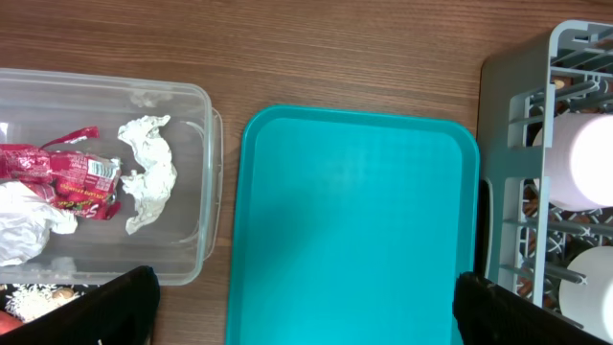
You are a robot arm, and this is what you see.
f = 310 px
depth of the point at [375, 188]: 40 cm.
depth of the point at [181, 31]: 39 cm.
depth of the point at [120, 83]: 28 cm.
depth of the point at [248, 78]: 39 cm.
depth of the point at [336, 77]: 40 cm.
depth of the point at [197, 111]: 36 cm.
